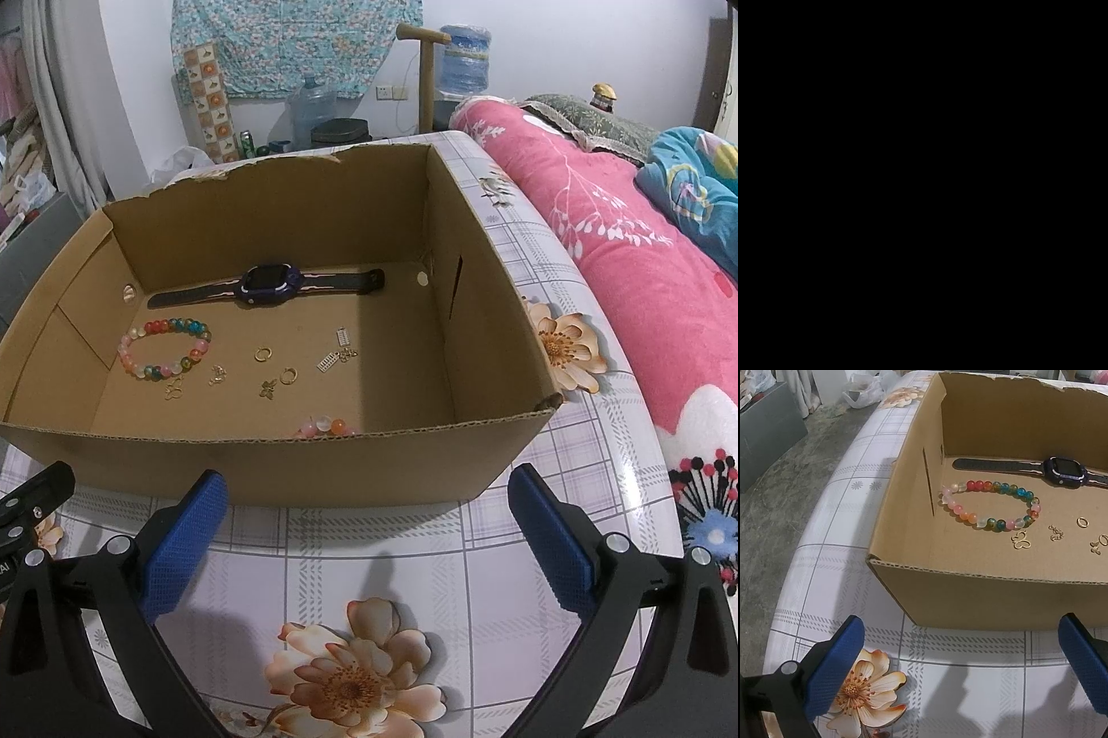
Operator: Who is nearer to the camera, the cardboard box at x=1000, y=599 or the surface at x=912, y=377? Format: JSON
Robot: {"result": "cardboard box at x=1000, y=599"}
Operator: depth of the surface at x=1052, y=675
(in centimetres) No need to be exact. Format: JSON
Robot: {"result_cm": 15}
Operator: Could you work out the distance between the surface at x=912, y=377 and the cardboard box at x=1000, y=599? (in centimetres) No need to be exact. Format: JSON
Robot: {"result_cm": 58}
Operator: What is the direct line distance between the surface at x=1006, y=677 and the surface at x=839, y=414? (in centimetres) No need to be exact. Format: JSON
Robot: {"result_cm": 166}
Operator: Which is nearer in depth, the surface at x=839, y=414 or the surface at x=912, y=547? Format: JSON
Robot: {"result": "surface at x=912, y=547"}
